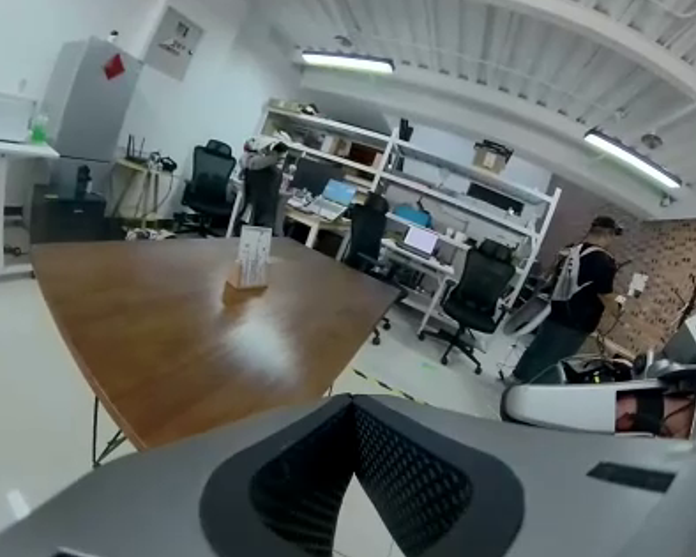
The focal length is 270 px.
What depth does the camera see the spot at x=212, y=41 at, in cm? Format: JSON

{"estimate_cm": 198.3}

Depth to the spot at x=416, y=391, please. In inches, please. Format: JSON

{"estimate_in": 68.6}

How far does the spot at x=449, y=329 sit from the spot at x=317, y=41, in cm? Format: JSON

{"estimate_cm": 411.2}

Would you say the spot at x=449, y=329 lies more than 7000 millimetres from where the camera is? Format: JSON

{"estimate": false}

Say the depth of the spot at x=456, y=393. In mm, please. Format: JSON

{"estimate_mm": 1875}

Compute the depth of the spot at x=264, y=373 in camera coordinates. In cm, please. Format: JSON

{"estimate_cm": 37.7}

